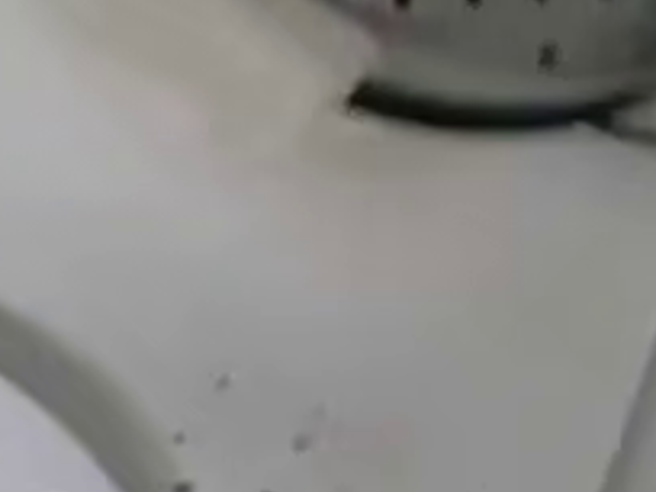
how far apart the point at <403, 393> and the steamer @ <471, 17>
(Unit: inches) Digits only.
7.6
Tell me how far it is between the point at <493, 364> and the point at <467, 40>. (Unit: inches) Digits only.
7.6
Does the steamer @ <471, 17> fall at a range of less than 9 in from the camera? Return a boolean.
false
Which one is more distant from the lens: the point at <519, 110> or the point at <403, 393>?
point at <403, 393>
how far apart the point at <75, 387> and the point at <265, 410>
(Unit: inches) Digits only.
3.3
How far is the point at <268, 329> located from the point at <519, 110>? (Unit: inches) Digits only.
6.6
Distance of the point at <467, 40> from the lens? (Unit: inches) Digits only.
13.9
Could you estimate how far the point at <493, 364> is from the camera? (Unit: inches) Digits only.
19.7
